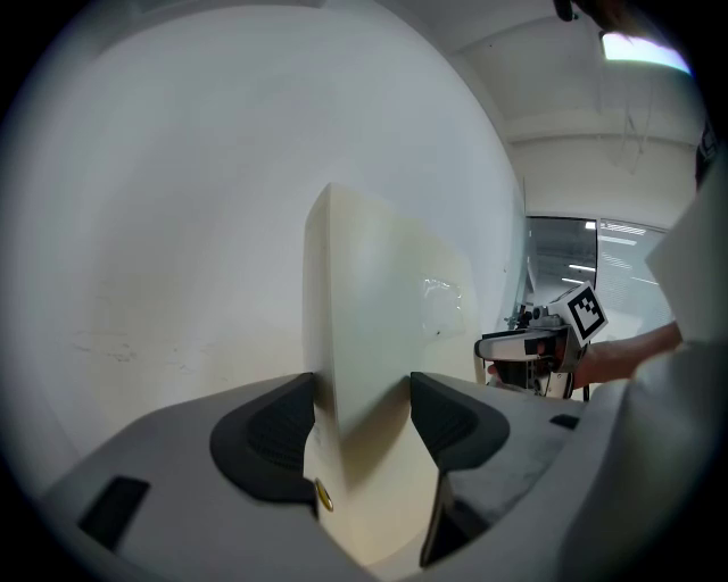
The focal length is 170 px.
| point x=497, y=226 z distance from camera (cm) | 97.9 |
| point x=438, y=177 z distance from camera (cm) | 52.4 |
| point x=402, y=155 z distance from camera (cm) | 41.8 |
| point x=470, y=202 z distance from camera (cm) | 68.5 |
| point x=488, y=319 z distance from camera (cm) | 115.7 |
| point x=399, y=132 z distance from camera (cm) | 39.7 |
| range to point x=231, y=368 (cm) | 28.4 |
